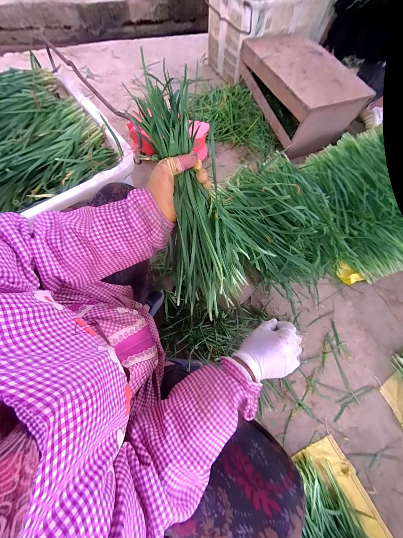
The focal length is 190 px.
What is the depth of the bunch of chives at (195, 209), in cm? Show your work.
Edge pixels: (152, 75), (210, 318)
Actual size: about 41.7 cm
Size in pixels = sqrt((210 - 152)^2 + (318 - 75)^2) = 250 px
Depth = focal length * actual size / size in pixels = 190 * 41.7 / 250 = 31.7 cm
